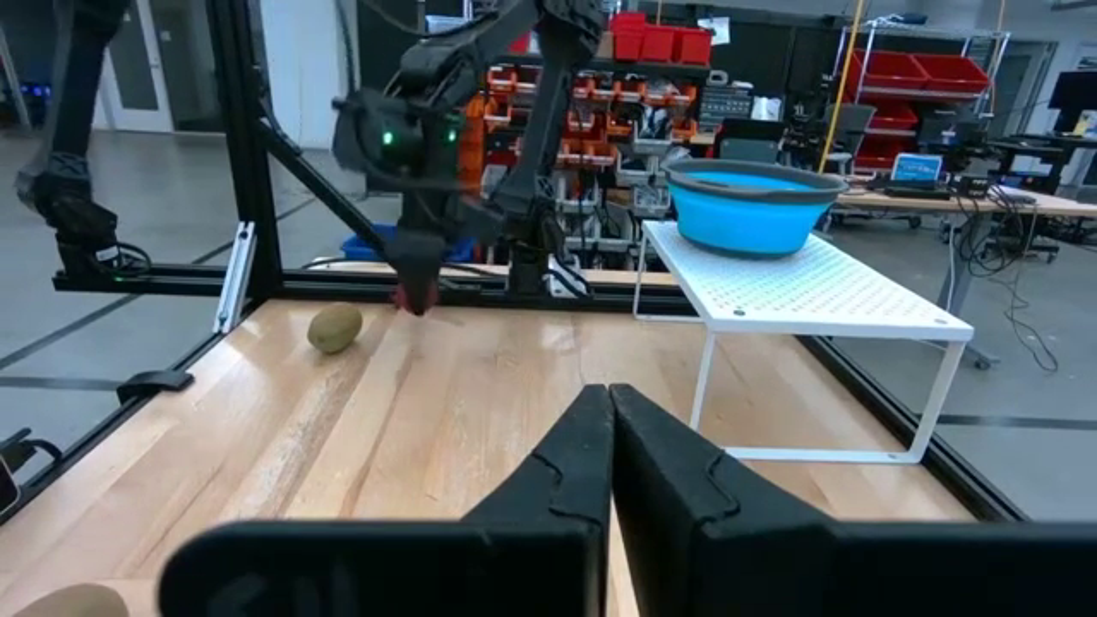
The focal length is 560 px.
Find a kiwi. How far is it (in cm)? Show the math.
Pixel: (336, 323)
Edges: (316, 346), (355, 307)
Size in pixels = sqrt((355 - 316)**2 + (346 - 307)**2) = 55 px
True size ~ 6.2 cm
Depth = focal length * true size / size in pixels = 560 * 6.2 / 55 = 63.1 cm
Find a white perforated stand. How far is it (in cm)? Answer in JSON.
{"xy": [806, 293], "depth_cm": 50.0}
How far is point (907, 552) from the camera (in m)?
0.034
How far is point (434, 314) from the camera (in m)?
0.742
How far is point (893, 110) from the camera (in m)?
4.110
